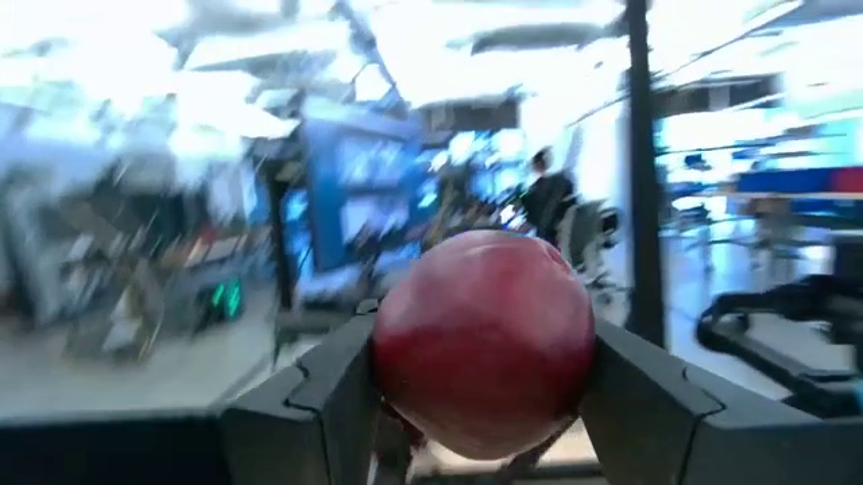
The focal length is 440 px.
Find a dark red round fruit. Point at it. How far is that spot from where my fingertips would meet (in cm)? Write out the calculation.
Where the fingertips would meet: at (475, 323), depth ≈ 11.0 cm
Dark red round fruit: at (483, 325), depth ≈ 8.0 cm
Ahead = object depth - fingertip depth = 8.0 - 11.0 = -3.0 cm
Right of the fingertips ≈ -0.1 cm
Down from the fingertips ≈ -0.5 cm
Total distance = √(ahead² + right² + down²) = √((-3.0)² + (-0.1)² + (-0.5)²) = 3.0 cm
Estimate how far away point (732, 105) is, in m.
4.22
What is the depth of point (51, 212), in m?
4.03
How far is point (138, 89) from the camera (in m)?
4.14
